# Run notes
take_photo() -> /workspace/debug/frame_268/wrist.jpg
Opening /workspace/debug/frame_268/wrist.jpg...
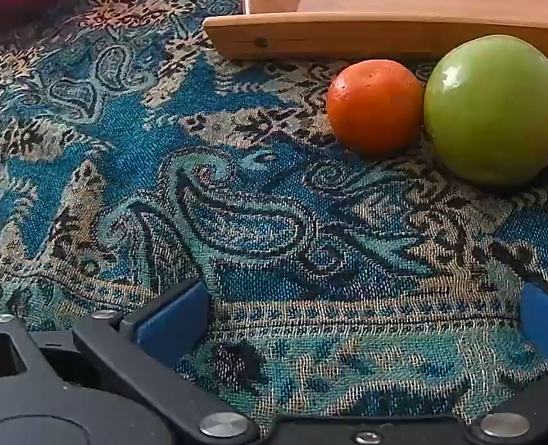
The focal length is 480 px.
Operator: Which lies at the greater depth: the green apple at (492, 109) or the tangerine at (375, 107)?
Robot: The tangerine is deeper.
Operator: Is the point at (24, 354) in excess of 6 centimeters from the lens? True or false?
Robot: True.
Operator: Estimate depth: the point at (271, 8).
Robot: Estimated at 26 centimeters.
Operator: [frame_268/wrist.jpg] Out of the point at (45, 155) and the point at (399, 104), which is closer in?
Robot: Going with the point at (399, 104).
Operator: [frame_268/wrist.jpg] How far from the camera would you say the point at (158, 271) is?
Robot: Somewhere near 17 centimeters.
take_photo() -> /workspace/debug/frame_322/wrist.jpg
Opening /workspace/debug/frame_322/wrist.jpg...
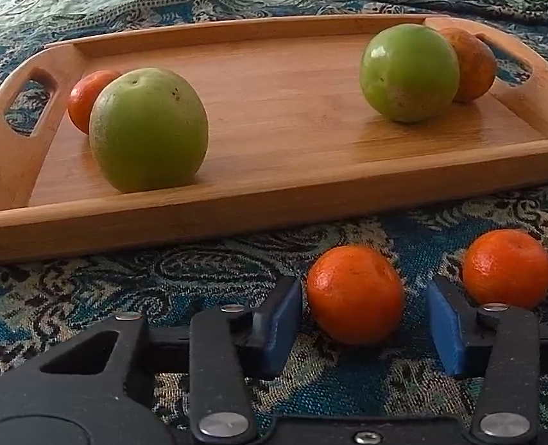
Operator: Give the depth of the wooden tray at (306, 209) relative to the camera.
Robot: About 21 centimeters from the camera.
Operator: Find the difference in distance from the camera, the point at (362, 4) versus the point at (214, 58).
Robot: Around 16 centimeters deeper.
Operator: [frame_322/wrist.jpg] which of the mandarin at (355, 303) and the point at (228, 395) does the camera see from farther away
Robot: the mandarin at (355, 303)
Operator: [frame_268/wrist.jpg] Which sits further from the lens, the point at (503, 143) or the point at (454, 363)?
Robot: That's the point at (503, 143).
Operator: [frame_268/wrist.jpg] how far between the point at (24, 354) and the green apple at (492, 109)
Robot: I'd say 15 centimeters.
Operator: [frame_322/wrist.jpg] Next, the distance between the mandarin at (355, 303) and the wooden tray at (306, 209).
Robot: I'd say 7 centimeters.
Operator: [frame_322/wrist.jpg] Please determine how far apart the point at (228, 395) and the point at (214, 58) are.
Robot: Just about 33 centimeters.
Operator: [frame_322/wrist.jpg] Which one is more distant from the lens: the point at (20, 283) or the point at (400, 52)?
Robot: It's the point at (400, 52).
